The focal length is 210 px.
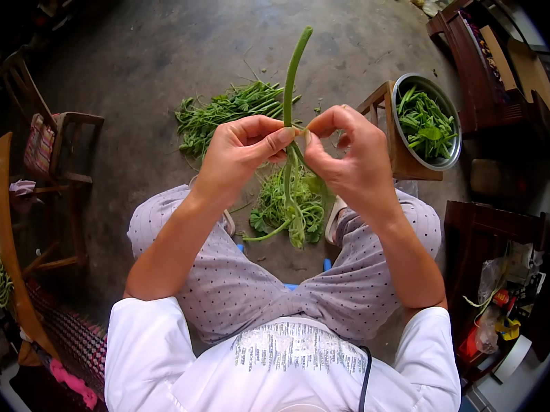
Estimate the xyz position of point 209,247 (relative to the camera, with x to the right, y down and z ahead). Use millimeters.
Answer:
(-127, 80, 392)

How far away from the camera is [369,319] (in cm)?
33.9

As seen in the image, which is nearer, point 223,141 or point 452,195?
point 223,141

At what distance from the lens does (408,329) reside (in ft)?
0.744

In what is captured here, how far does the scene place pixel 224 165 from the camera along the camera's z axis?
198 millimetres

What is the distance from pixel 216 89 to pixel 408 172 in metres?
0.716

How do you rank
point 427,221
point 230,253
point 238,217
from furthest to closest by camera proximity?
point 238,217 → point 230,253 → point 427,221

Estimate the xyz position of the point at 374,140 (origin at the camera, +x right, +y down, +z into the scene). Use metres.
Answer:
(0.087, -0.056, 0.164)

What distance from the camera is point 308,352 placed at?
0.244m

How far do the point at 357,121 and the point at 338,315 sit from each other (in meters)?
0.380

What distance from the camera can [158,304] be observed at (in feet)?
0.783

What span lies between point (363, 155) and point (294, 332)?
0.884 feet

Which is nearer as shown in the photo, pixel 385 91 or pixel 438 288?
pixel 438 288

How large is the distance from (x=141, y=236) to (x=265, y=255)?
1.824 ft

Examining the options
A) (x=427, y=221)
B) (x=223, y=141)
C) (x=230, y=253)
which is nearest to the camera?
(x=223, y=141)

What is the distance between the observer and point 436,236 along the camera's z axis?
26.7cm

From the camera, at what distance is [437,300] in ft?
0.748

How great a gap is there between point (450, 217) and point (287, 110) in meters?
1.035

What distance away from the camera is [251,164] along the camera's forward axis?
0.663ft

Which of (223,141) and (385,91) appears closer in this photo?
(223,141)

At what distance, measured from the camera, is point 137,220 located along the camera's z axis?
29.6 centimetres

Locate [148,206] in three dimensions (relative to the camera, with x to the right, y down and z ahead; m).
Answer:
(-0.214, 0.001, 0.314)

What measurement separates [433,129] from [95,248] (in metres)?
1.416
